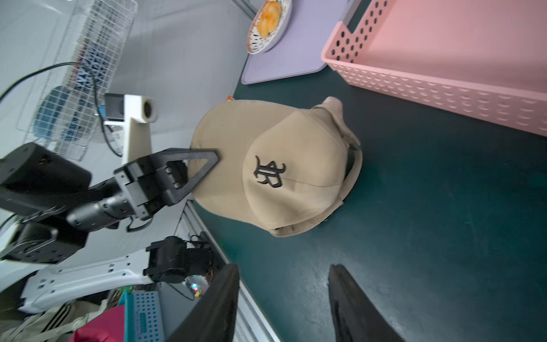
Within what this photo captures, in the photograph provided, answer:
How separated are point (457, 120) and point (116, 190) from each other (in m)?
0.437

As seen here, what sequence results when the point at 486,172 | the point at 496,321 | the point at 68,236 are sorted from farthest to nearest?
the point at 68,236 > the point at 486,172 > the point at 496,321

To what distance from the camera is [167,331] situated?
1.886ft

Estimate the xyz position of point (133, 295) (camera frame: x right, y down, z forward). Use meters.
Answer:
(-0.452, 0.372, 0.597)

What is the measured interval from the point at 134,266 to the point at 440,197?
54.9cm

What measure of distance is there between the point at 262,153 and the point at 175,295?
0.620 m

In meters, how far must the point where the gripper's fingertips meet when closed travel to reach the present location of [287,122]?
0.166

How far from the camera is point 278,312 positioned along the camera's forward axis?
341 mm

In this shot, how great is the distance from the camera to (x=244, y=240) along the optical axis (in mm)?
455

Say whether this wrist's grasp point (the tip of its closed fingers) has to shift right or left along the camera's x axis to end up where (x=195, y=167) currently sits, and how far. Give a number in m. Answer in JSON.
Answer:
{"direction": "left", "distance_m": 0.111}

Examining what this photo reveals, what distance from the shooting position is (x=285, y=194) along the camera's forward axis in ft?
0.755

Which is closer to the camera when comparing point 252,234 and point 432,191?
point 432,191

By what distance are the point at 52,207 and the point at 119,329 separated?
0.556 meters

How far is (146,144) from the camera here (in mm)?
249

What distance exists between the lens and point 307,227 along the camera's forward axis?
0.912 ft

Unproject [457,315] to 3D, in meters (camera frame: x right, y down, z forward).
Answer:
(0.185, 0.143, 0.197)

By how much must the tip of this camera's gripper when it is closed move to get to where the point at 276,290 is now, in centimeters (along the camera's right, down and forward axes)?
(-0.4, 16.3, 26.1)

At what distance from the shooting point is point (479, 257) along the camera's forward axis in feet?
0.650

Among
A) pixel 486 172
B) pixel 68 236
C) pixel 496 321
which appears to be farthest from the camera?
pixel 68 236

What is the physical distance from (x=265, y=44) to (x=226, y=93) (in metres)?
0.234

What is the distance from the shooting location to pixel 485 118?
218 millimetres

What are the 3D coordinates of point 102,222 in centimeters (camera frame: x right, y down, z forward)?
(-23.0, 6.7, 25.0)

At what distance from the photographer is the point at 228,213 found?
0.894 ft

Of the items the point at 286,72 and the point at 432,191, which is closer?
the point at 432,191

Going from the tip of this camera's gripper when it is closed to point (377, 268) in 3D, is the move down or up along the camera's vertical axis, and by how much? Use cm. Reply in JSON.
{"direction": "down", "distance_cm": 7.6}

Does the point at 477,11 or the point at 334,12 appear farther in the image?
the point at 334,12
